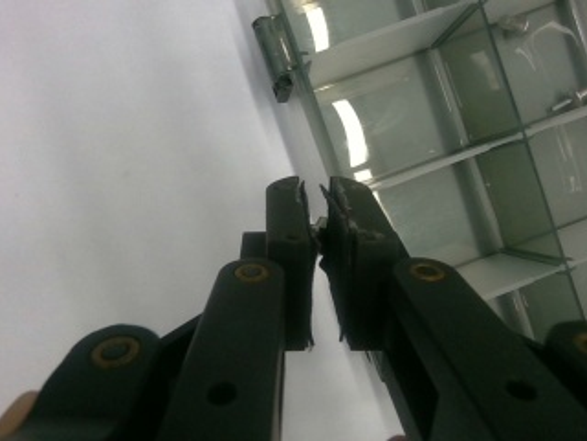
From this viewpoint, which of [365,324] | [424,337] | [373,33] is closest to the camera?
[424,337]

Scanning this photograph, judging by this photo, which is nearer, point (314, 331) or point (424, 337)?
point (424, 337)

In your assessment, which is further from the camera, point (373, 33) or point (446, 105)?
point (446, 105)

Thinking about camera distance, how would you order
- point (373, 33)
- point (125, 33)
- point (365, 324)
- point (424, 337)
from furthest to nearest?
point (125, 33) > point (373, 33) > point (365, 324) > point (424, 337)

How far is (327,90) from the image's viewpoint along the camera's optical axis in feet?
0.57

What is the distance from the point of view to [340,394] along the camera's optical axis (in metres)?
0.18

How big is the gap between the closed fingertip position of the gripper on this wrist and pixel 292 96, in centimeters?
8.5

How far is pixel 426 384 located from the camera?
0.223 ft

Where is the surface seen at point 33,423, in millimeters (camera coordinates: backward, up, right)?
(-47, -24, -31)

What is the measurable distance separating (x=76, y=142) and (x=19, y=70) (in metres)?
0.04

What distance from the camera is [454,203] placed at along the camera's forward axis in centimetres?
17.8

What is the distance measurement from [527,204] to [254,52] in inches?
5.02

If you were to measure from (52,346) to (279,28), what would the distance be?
16.7 cm

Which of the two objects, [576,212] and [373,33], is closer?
[373,33]

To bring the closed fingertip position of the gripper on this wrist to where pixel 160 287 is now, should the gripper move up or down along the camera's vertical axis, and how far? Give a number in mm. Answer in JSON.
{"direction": "down", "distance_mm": 23}

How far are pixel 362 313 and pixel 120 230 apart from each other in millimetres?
130

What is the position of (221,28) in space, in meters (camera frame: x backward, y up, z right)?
(-0.170, 0.082, -0.031)

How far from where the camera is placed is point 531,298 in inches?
7.12

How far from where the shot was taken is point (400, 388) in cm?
7.4

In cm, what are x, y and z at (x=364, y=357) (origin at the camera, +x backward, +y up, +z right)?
(-18.0, -6.2, 3.2)

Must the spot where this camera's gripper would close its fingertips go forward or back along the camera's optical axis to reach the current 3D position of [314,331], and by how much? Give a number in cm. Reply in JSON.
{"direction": "forward", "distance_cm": 6.6}

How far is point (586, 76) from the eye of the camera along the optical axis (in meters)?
0.18

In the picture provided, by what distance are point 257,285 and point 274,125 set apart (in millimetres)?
114

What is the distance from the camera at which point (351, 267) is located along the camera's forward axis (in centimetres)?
8.1

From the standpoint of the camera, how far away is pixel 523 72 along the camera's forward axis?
0.17 meters

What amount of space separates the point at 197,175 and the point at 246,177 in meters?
0.02

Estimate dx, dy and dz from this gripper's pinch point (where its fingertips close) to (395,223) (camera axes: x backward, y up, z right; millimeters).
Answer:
(-65, 5, 39)
